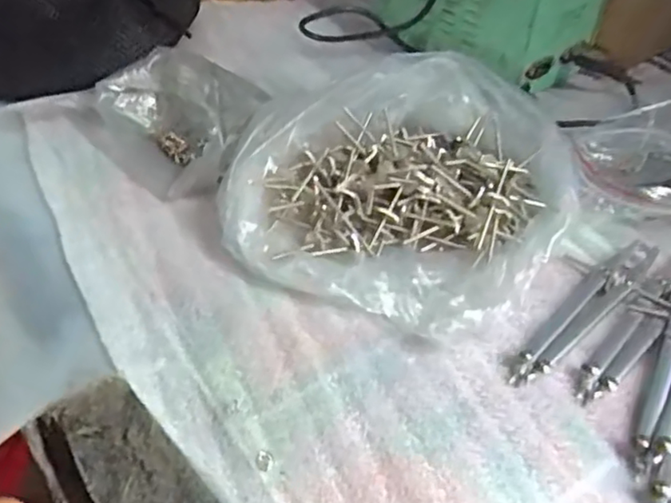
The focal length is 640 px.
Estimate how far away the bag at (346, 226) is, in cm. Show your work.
Endpoints: (216, 197), (577, 197)
True size ≈ 21.2 cm
Size in pixels = 577 − 216 = 361 px
Depth = focal length × true size / size in pixels = 640 × 21.2 / 361 = 37.6 cm
